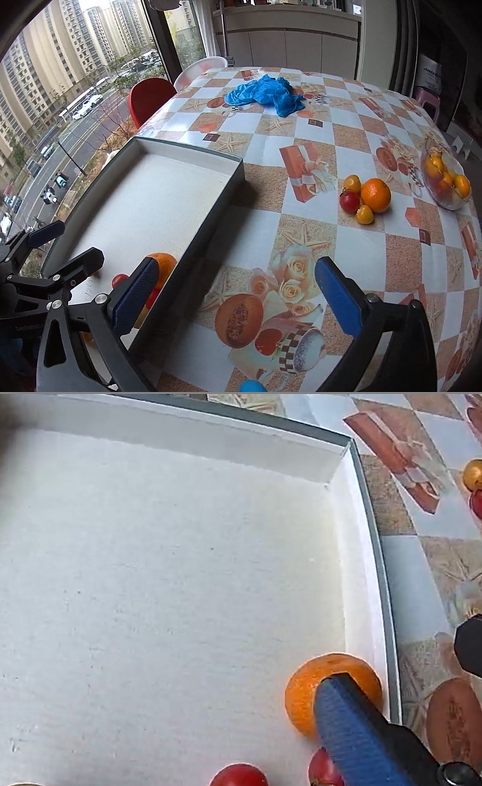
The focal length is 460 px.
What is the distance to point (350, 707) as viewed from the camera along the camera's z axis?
0.103m

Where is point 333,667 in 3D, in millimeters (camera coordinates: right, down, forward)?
(35, 29, 170)

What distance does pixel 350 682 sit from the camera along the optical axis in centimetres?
11.1

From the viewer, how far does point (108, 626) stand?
0.600 ft

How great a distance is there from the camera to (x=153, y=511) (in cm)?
22.1

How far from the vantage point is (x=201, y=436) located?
0.242 metres

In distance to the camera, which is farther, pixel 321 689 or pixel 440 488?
pixel 440 488

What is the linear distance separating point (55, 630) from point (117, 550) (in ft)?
0.160

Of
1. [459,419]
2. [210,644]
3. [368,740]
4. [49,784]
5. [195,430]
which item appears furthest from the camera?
[459,419]

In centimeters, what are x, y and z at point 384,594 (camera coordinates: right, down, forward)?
(6.2, 0.3, 19.2)

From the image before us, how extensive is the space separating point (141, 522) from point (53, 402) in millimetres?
85

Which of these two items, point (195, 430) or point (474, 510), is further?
point (474, 510)

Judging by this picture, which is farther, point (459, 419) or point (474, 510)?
point (459, 419)

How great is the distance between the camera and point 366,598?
204mm

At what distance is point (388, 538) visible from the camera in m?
0.259

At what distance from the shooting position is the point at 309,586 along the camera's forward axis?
0.732ft

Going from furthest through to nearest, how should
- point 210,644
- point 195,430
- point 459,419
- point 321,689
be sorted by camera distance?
point 459,419, point 195,430, point 210,644, point 321,689

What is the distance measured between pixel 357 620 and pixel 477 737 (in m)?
0.093

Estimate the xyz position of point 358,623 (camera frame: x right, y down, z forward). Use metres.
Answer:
(0.054, 0.015, 0.206)

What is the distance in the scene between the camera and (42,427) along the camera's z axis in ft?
0.754

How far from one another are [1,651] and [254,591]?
11.3 cm

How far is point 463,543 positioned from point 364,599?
0.390 ft
